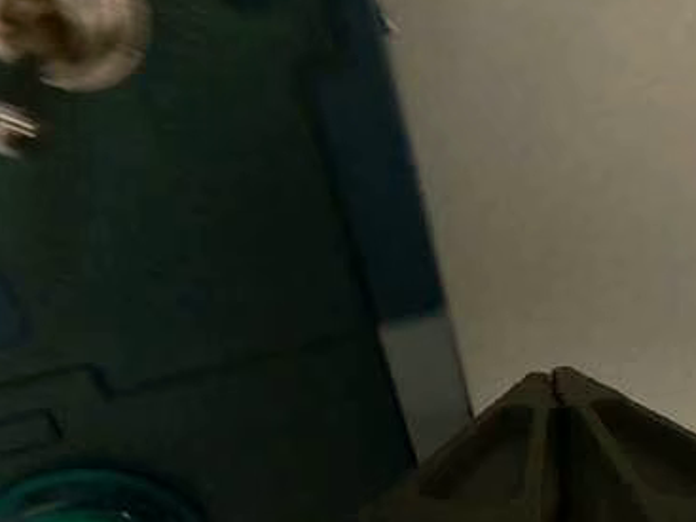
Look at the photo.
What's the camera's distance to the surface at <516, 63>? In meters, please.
about 0.19 meters

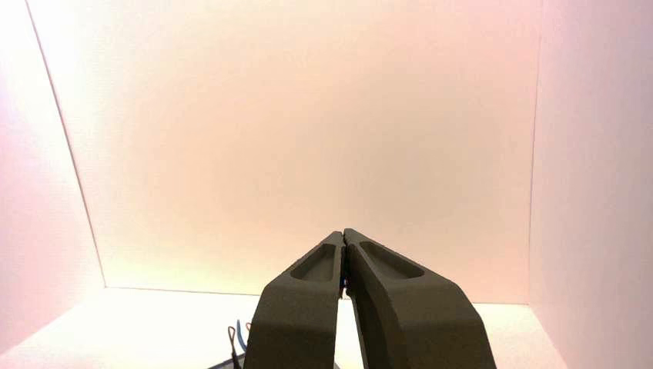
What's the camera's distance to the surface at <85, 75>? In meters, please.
about 0.80 meters

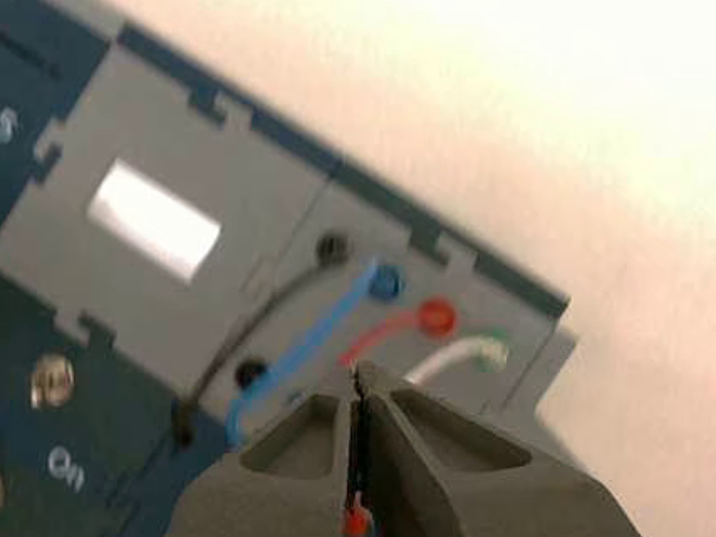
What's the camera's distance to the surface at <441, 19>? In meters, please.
about 0.35 meters

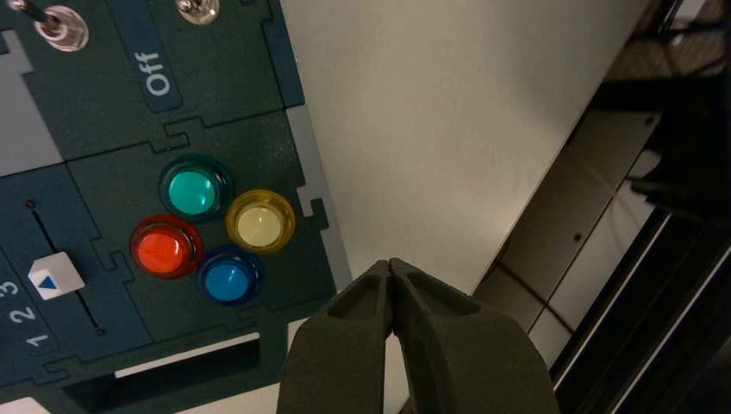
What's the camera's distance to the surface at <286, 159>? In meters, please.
about 0.18 meters

